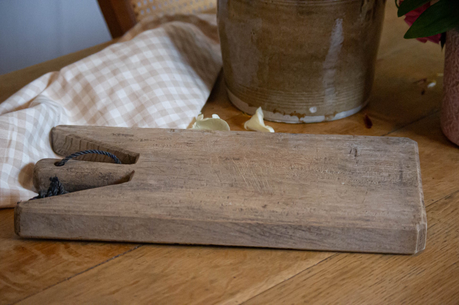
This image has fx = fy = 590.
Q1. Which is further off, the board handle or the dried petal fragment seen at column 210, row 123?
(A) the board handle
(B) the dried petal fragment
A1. B

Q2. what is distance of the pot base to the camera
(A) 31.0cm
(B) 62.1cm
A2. B

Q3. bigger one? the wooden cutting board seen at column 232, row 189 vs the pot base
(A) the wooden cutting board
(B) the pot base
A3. A

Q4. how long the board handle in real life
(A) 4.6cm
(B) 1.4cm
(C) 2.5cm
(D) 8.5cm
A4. D

